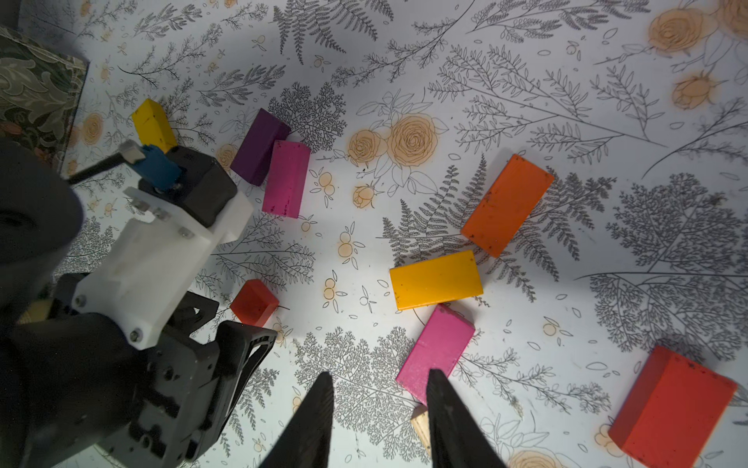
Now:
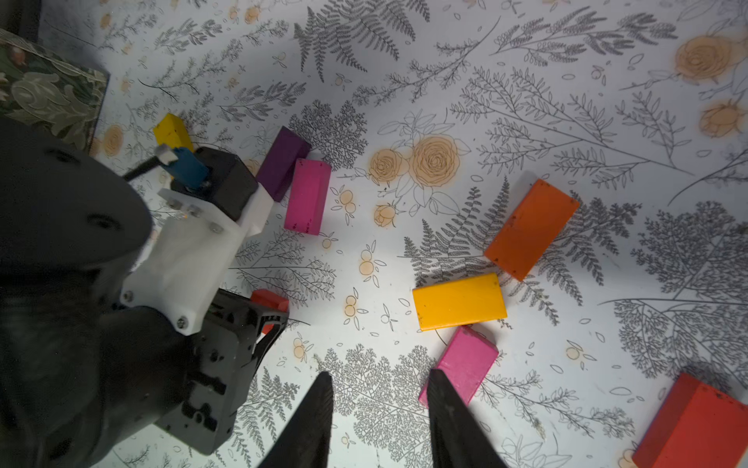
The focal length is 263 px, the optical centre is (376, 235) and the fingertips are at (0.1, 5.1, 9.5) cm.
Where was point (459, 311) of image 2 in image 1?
[436, 289]
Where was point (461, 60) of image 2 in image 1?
[438, 38]
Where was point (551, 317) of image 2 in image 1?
[528, 293]
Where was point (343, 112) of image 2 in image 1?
[322, 93]
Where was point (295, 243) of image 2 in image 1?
[275, 227]
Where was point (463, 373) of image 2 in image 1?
[439, 352]
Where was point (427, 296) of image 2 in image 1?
[405, 276]
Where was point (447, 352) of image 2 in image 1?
[424, 331]
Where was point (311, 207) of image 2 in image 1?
[290, 190]
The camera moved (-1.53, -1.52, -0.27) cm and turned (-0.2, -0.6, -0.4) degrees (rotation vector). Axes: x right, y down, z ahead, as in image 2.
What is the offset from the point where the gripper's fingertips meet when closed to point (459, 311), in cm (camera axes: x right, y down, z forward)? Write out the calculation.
In image 1: (436, 289)
Lens distortion: small, but non-square pixels can throw off triangulation
Depth by eye ~ 18.5 cm
Right of the camera ~ 5.8 cm
Down from the camera ~ 4.9 cm
From the fingertips = (right, down, depth) - fingertips = (5.8, 4.9, 18.5) - (0.1, 5.1, 9.5) = (5.7, -0.2, 9.0) cm
Between the fingers? no
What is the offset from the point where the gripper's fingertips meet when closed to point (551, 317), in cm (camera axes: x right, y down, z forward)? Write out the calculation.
In image 1: (528, 293)
Lens distortion: small, but non-square pixels can throw off triangulation
Depth by eye ~ 18.1 cm
Right of the camera ~ 12.0 cm
Down from the camera ~ 5.2 cm
From the fingertips = (right, down, depth) - fingertips = (12.0, 5.2, 18.1) - (0.1, 5.1, 9.5) = (11.9, 0.1, 8.6) cm
Between the fingers? no
